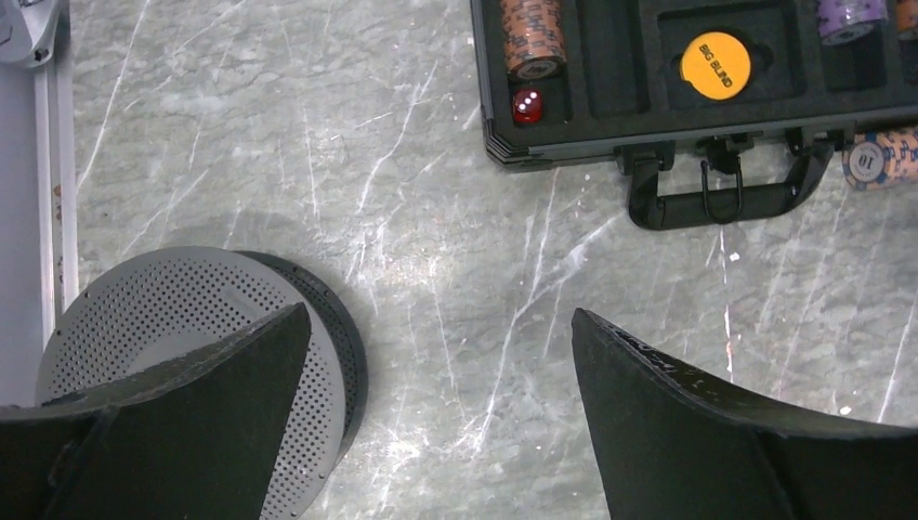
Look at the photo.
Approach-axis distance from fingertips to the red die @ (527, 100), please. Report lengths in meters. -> 0.204 m
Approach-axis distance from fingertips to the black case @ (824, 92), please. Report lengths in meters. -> 0.201 m
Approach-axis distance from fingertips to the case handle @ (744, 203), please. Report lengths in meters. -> 0.166 m
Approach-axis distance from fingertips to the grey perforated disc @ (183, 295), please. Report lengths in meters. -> 0.088 m
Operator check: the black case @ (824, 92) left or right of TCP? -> right
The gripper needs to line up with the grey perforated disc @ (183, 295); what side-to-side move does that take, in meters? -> left by 0.169 m
